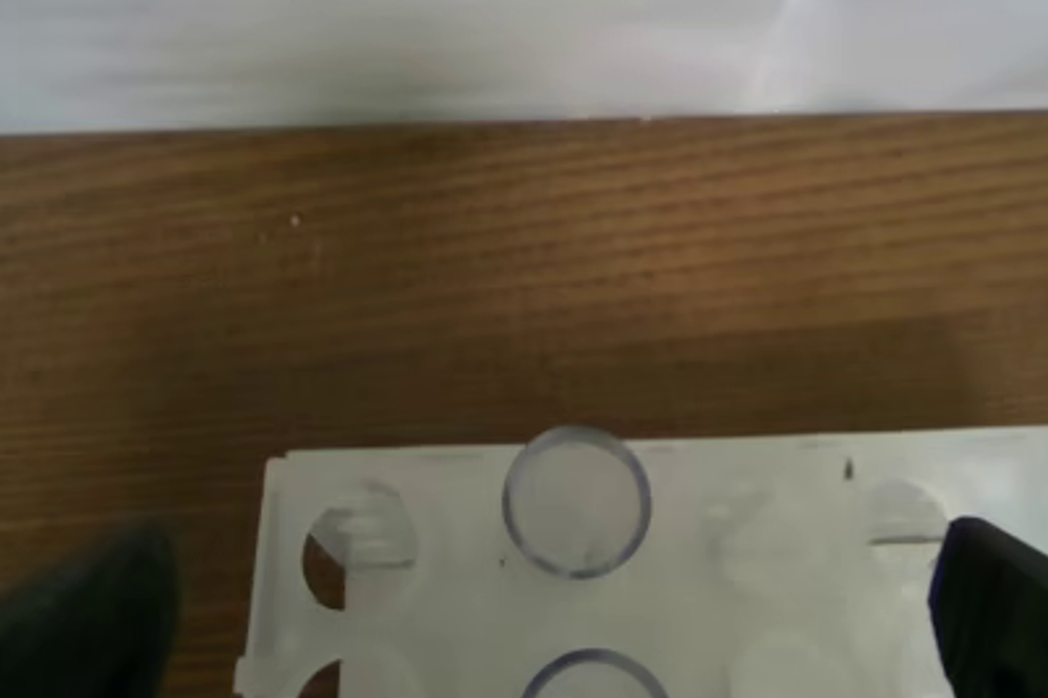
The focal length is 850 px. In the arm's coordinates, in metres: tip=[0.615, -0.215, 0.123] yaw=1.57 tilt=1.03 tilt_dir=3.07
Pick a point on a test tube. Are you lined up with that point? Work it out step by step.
Test tube: pixel (576, 482)
Where the gripper would land if lowered vertically: (536, 620)
Gap right in the picture ≈ 0.005 m
Gap up in the picture ≈ 0.020 m
Picture right, in the arm's axes = (cos(yaw), sin(yaw)) = (cos(1.57), sin(1.57)) = (0.001, 1.000)
Picture up, in the arm's axes = (-sin(yaw), cos(yaw)) = (-1.000, 0.001)
Move = gap right · picture right + gap up · picture up = 0.005 · (0.001, 1.000) + 0.020 · (-1.000, 0.001) = (-0.020, 0.005) m
Target = tip + move = (0.615, -0.215) + (-0.020, 0.005) = (0.595, -0.210) m
Distance to move = √((-0.020)² + 0.005²) = 0.021 m
Lined up (within 0.02 m)? 0.021 ≥ 0.02, so no
